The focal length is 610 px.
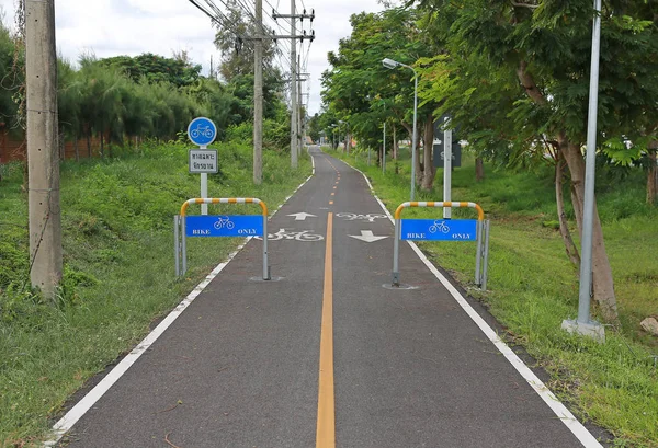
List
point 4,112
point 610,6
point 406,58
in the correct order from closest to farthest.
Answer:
point 610,6 < point 4,112 < point 406,58

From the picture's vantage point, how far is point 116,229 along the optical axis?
1305cm

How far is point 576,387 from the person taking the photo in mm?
5297

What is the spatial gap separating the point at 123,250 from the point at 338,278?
4494 millimetres

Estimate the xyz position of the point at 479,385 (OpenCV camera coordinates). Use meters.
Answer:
(1.33, 1.42, 5.38)

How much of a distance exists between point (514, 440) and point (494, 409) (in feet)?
1.80

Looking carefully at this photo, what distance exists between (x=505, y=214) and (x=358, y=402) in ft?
76.5

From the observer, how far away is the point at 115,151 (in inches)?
1107

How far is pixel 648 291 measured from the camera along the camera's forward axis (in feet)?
41.7

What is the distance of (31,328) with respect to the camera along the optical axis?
6645 mm

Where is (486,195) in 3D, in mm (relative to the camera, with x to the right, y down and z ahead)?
(8267, -1498, 32125)

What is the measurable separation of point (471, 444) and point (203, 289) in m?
5.72

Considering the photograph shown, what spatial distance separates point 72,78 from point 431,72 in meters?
14.8

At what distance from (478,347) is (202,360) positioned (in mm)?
2878

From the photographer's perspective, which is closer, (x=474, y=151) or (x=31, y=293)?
(x=31, y=293)

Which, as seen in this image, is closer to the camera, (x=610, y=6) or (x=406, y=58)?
(x=610, y=6)

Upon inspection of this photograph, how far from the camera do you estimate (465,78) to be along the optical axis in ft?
35.3

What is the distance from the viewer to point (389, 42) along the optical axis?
25.6 m

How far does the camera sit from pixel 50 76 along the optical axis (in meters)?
7.23

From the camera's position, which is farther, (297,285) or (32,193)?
(297,285)

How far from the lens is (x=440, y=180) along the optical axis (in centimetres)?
4172

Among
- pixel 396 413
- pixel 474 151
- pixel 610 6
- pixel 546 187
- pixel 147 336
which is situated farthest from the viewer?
pixel 546 187

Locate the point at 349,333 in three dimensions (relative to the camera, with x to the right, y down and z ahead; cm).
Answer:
(23, 125, 695)
